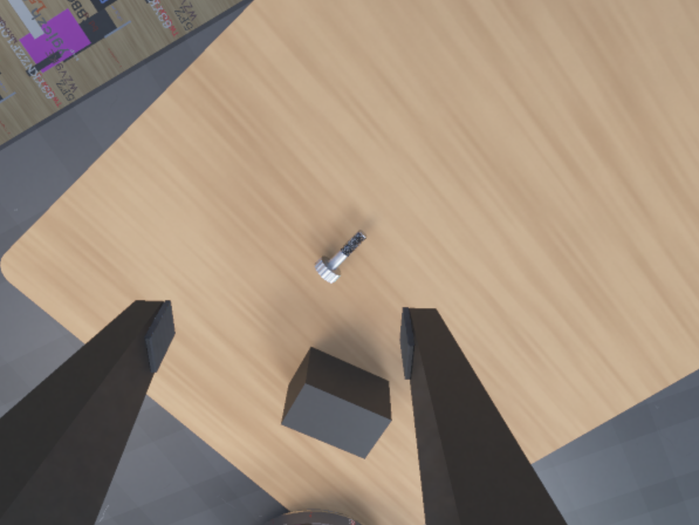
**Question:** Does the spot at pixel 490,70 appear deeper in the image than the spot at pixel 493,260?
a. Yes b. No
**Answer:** b

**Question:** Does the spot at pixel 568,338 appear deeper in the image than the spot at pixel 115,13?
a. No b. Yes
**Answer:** a

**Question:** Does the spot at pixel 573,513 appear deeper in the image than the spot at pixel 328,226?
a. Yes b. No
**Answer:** a

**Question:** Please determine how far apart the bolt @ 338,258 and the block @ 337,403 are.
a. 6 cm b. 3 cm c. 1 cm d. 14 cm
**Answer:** a

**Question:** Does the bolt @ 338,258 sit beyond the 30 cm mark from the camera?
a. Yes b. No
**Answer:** b

